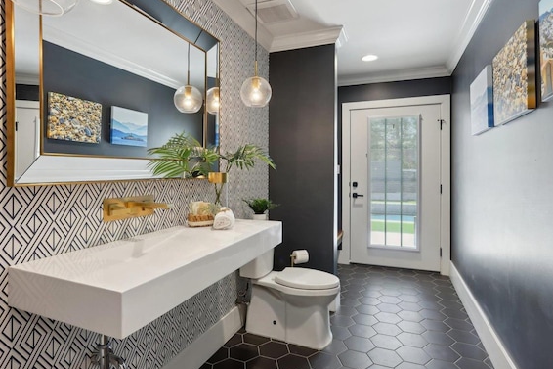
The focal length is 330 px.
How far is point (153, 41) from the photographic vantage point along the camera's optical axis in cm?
171

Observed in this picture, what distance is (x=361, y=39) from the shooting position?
307 centimetres

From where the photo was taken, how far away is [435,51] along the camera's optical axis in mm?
3393

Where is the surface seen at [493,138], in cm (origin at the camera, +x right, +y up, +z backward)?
(143, 30, -217)

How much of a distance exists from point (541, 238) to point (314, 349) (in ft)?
5.07

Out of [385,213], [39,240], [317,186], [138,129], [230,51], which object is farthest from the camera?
[385,213]

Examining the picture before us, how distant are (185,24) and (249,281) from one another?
6.57ft

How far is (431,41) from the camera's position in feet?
10.3

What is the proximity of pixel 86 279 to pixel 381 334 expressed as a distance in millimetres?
2229

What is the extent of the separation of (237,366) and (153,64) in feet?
6.21

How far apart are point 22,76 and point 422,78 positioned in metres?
4.03

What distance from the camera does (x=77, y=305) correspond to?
997 millimetres

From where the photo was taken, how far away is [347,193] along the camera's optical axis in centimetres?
435

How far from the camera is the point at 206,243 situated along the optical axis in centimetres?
155

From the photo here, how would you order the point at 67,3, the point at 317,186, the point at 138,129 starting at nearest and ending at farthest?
the point at 67,3 → the point at 138,129 → the point at 317,186

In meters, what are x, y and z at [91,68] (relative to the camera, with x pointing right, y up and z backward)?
(-0.80, 0.51, -1.39)

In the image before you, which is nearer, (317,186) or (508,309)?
(508,309)

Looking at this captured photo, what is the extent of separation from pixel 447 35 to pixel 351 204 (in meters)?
2.18

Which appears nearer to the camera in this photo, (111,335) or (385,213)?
(111,335)

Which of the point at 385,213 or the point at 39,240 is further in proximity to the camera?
the point at 385,213

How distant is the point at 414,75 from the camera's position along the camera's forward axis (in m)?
3.99

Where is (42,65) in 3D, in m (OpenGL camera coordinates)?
(-0.86, 0.44, -1.18)

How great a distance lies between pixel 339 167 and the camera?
4.37 meters
